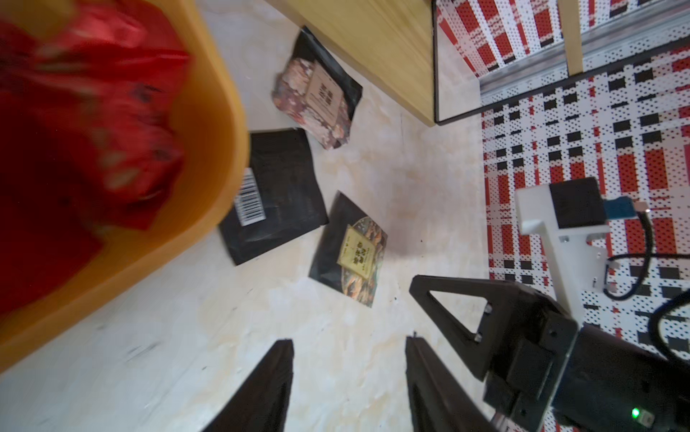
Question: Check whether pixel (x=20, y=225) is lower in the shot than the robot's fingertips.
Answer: no

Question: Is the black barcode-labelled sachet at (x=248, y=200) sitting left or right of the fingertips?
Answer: left

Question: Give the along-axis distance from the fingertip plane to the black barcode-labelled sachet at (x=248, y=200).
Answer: approximately 9.2 centimeters

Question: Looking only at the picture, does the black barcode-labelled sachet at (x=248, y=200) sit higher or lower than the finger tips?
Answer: higher

